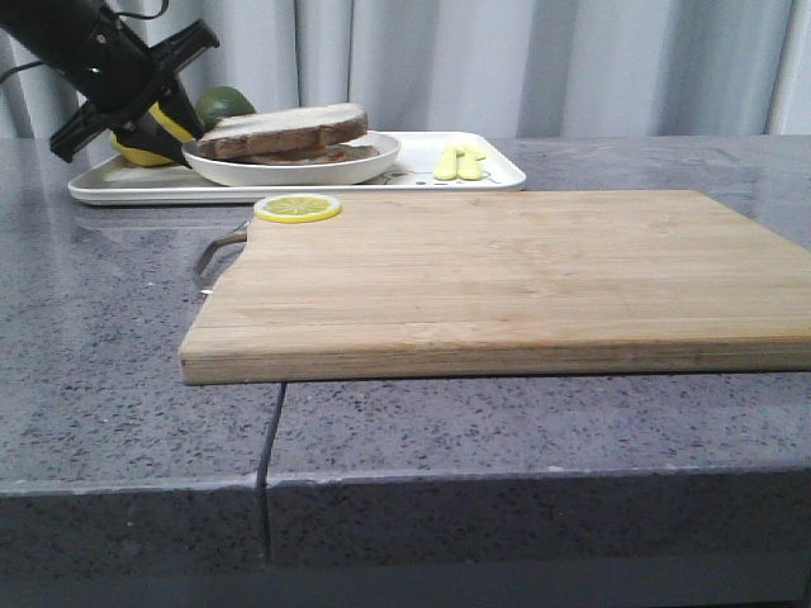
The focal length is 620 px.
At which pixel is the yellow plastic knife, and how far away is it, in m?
(468, 171), 0.561 m
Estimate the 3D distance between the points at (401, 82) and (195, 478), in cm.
70.1
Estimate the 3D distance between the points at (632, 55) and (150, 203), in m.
0.628
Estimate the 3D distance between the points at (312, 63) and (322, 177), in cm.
33.5
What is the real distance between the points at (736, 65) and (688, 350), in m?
0.702
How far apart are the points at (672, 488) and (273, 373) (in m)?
0.155
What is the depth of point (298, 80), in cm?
77.7
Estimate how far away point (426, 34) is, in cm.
81.6
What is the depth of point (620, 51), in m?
0.808
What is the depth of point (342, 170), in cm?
50.1
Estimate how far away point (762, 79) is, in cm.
80.0
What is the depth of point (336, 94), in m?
0.771
